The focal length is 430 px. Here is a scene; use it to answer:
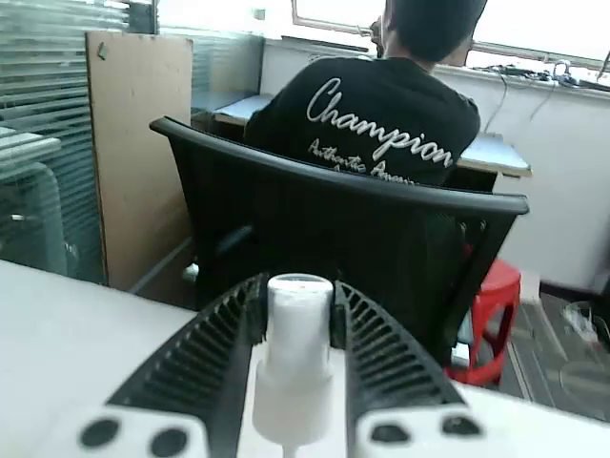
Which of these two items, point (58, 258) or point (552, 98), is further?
point (552, 98)

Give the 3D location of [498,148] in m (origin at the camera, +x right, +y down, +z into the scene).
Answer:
(0.793, -0.303, 1.735)

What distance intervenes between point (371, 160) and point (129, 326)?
0.46 metres

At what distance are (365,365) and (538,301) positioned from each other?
90.10 inches

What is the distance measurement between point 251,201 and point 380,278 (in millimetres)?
206

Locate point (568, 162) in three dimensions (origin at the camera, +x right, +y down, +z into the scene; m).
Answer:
(1.203, -0.276, 1.950)

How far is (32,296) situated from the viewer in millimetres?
560

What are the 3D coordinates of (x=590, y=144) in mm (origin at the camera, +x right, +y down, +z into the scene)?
(1270, -349, 1900)

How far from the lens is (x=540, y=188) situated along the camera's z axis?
6.629 ft

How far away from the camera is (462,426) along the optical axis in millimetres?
77

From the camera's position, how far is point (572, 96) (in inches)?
73.58

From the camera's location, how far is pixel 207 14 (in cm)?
147.1

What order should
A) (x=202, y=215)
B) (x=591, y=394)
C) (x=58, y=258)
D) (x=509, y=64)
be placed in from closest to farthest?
(x=202, y=215) < (x=58, y=258) < (x=591, y=394) < (x=509, y=64)

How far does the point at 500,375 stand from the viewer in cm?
153.2

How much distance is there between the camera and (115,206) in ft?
3.43

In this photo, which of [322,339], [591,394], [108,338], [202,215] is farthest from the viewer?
[591,394]

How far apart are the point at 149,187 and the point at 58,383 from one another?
0.79m

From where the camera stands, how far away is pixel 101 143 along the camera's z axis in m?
0.97

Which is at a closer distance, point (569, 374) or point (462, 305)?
point (462, 305)

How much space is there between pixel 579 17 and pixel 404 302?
6.329 feet

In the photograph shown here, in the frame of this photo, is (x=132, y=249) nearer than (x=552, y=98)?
Yes

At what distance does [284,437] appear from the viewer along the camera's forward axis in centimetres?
13.7

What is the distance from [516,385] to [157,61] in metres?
1.55
